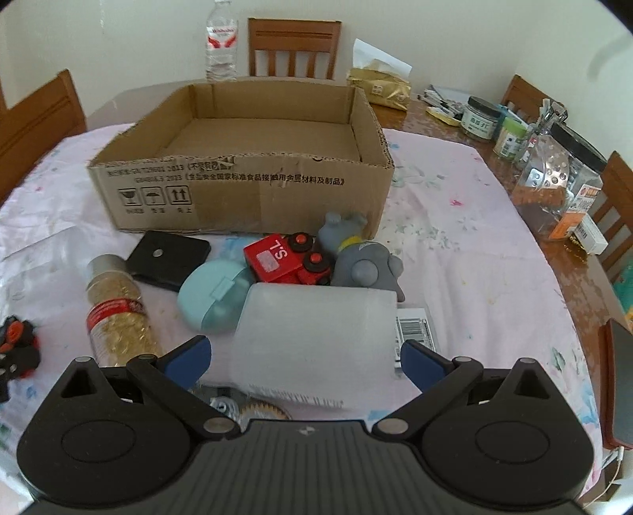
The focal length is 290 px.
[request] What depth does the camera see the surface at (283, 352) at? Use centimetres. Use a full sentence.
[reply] The surface at (283, 352) appears at a camera distance of 14.3 centimetres.
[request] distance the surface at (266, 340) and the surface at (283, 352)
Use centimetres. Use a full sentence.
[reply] As the crow flies, the surface at (266, 340) to the surface at (283, 352) is 1.1 centimetres.
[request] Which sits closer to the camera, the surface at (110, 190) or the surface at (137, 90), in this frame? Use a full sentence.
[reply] Out of the surface at (110, 190) and the surface at (137, 90), closest to the camera is the surface at (110, 190).
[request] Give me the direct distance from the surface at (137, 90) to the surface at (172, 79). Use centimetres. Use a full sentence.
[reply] A straight line from the surface at (137, 90) to the surface at (172, 79) would be 69.6 centimetres long.
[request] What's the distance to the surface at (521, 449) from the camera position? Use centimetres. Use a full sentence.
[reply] The distance between the lens and the surface at (521, 449) is 3.9 centimetres.
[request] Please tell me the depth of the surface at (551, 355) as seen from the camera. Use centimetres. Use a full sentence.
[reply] From the lens, the surface at (551, 355) is about 19.2 centimetres away.
